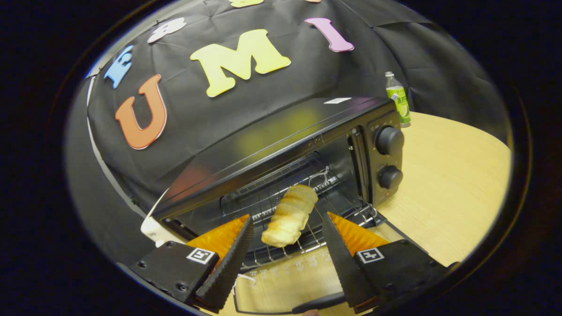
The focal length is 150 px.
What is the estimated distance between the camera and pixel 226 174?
0.398 feet

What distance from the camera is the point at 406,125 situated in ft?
1.142

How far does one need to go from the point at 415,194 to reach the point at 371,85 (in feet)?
2.176

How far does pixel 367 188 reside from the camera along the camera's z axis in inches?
6.63

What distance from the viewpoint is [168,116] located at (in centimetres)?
44.7

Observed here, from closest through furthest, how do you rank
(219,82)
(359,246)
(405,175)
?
(359,246), (405,175), (219,82)

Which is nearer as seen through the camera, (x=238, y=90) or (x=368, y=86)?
(x=238, y=90)

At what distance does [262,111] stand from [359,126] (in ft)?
1.432

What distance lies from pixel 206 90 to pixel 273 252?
582 mm

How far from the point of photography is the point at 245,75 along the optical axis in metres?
0.474

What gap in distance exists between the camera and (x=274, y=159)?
0.116 m

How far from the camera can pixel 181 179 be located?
18.1 centimetres

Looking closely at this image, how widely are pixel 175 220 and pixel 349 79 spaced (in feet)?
2.501

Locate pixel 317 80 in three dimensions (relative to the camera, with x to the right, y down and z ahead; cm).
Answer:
(13.6, -34.9, 51.7)

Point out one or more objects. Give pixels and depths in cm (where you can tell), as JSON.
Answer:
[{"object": "green-labelled bottle", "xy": [397, 99], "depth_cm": 31.5}, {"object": "table", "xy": [448, 174]}, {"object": "black toaster oven", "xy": [285, 132], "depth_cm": 15.9}, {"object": "ridged golden bread roll", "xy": [289, 216]}]

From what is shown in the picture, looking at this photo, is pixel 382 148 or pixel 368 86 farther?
pixel 368 86

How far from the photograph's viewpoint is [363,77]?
555 millimetres

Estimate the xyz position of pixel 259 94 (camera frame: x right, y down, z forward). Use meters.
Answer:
(-0.077, -0.260, 0.498)
